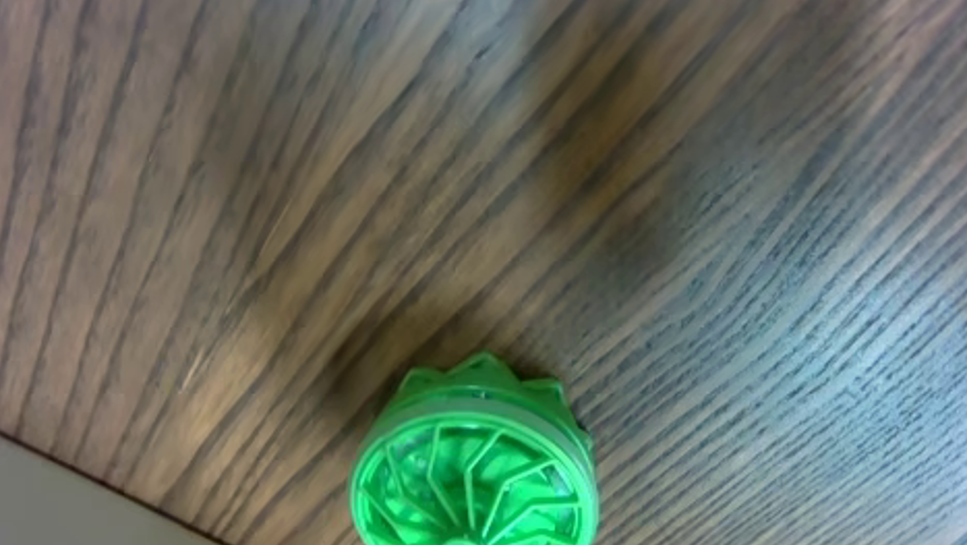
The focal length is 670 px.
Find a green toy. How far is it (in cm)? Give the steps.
Pixel: (473, 475)
Opposite edges: (366, 437), (596, 526)
Span in pixels = √((596 - 366)² + (526 - 437)²) = 247 px
True span ≈ 4.9 cm
Distance = focal length · true span / span in pixels = 670 · 4.9 / 247 = 13.3 cm
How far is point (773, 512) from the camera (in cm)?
16.1
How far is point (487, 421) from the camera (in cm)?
12.6
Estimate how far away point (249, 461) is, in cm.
16.5
